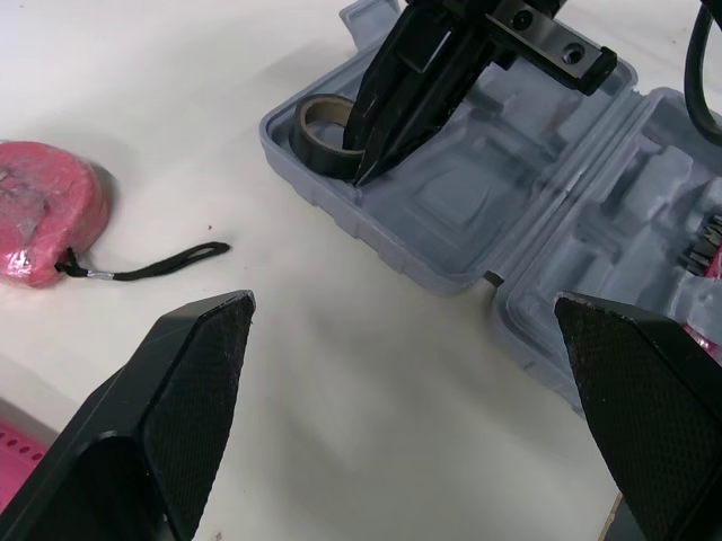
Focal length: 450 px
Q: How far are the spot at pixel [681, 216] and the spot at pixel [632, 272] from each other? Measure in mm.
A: approx. 49 millimeters
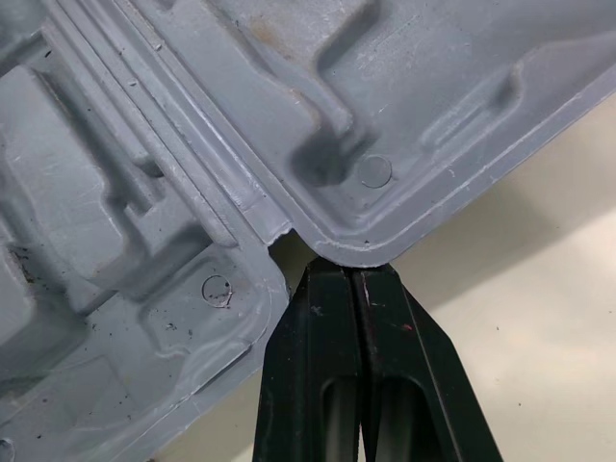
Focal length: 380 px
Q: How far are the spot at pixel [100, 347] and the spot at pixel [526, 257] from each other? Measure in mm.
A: approx. 128 millimeters
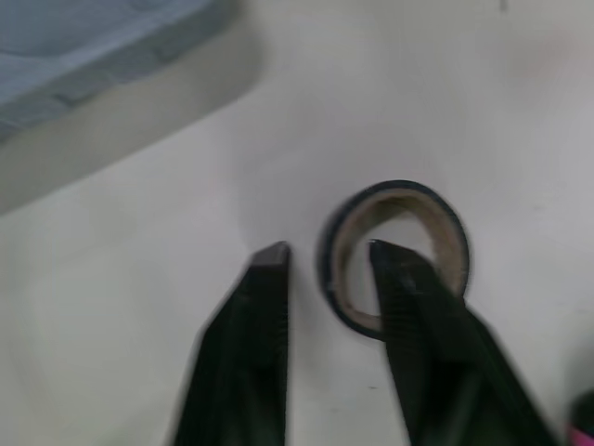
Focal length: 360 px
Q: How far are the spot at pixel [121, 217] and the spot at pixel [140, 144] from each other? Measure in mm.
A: approx. 20 millimeters
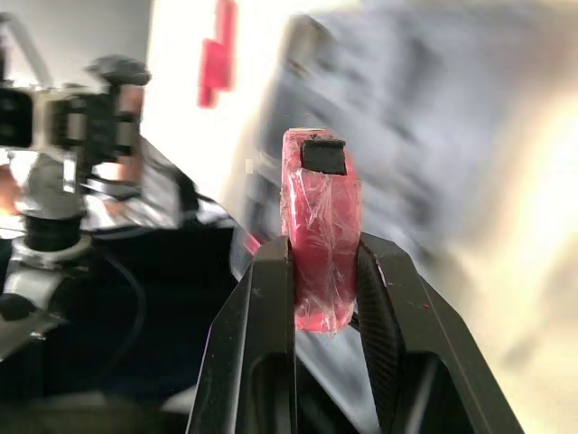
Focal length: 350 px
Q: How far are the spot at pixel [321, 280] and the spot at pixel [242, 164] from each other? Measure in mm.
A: approx. 318 millimeters
